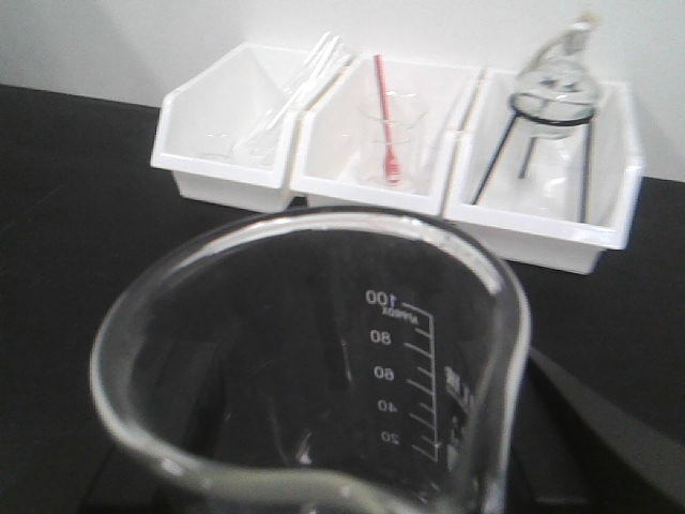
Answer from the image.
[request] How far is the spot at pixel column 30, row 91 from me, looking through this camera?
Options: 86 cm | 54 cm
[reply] 86 cm
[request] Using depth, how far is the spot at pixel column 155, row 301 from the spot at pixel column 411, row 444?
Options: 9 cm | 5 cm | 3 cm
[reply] 9 cm
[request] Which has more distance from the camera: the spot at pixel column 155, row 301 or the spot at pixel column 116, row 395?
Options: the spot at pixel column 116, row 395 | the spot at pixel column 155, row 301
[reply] the spot at pixel column 155, row 301
